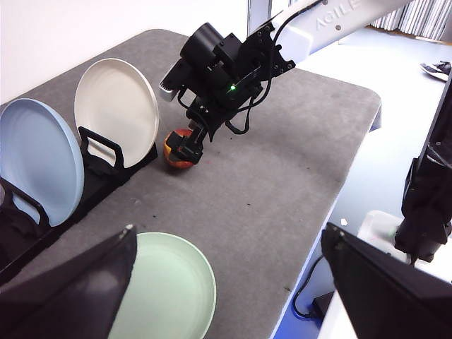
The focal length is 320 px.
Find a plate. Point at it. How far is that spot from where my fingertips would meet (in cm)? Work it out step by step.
Where the fingertips would meet: pixel (233, 246), depth ~ 12.3 cm
Plate: pixel (115, 105), depth ~ 61.4 cm
Ahead = object depth - fingertip depth = 61.4 - 12.3 = 49.1 cm
Right of the fingertips ~ -22.2 cm
Down from the fingertips ~ -15.3 cm
Straight-line distance = sqrt(ahead**2 + right**2 + down**2) = sqrt(49.1**2 + (-22.2)**2 + (-15.3)**2) = 56.0 cm
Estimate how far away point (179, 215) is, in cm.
55.1
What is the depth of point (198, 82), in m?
0.491
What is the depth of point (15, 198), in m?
0.524
